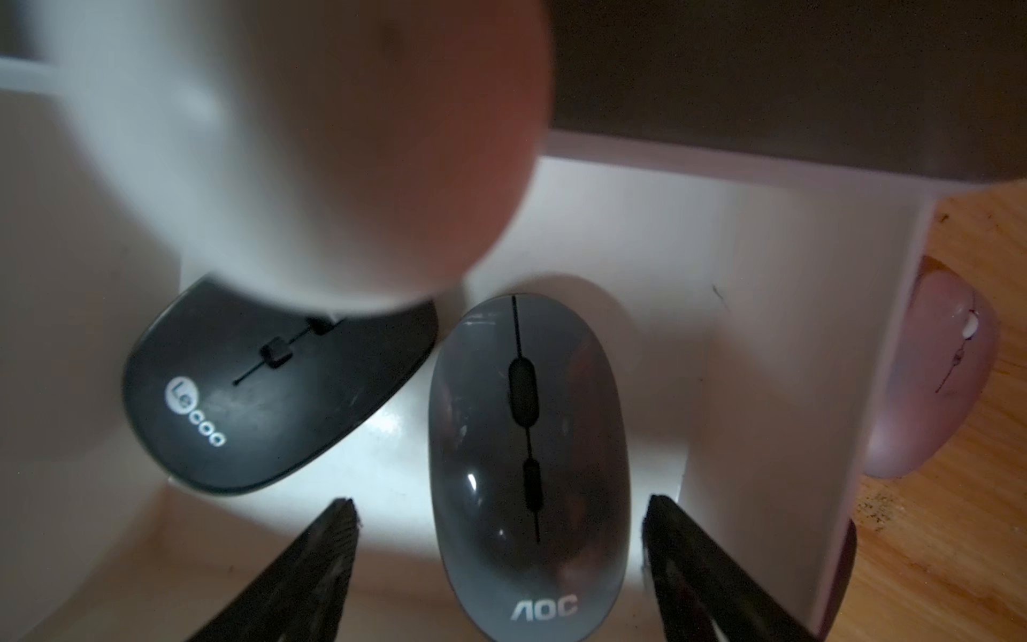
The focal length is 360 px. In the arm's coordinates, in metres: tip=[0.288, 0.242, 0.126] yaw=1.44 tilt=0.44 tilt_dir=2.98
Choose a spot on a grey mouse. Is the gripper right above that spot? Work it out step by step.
Grey mouse: pixel (528, 444)
Going straight down, the gripper lands at: (506, 515)
Gap right in the picture ≈ 0.006 m
Gap up in the picture ≈ 0.017 m
Picture right, in the arm's axes = (cos(yaw), sin(yaw)) = (cos(1.44), sin(1.44)) = (0.130, 0.991)
Picture up, in the arm's axes = (-sin(yaw), cos(yaw)) = (-0.991, 0.130)
Move = gap right × picture right + gap up × picture up = 0.006 × (0.130, 0.991) + 0.017 × (-0.991, 0.130) = (-0.016, 0.008) m
Goal = tip + move = (0.288, 0.242) + (-0.016, 0.008) = (0.272, 0.250) m
Distance to move = √((-0.016)² + 0.008²) = 0.018 m
Lined up (within 0.02 m)? 0.018 < 0.02, so yes
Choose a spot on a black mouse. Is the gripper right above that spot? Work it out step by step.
Black mouse: pixel (238, 400)
Going straight down, the gripper lands at: (506, 515)
Gap right in the picture ≈ -0.073 m
Gap up in the picture ≈ 0.028 m
Picture right, in the arm's axes = (cos(yaw), sin(yaw)) = (cos(1.44), sin(1.44)) = (0.130, 0.991)
Picture up, in the arm's axes = (-sin(yaw), cos(yaw)) = (-0.991, 0.130)
Move = gap right × picture right + gap up × picture up = -0.073 × (0.130, 0.991) + 0.028 × (-0.991, 0.130) = (-0.037, -0.069) m
Goal = tip + move = (0.288, 0.242) + (-0.037, -0.069) = (0.251, 0.173) m
Distance to move = √((-0.037)² + (-0.069)²) = 0.078 m
Lined up (within 0.02 m)? 0.078 ≥ 0.02, so no
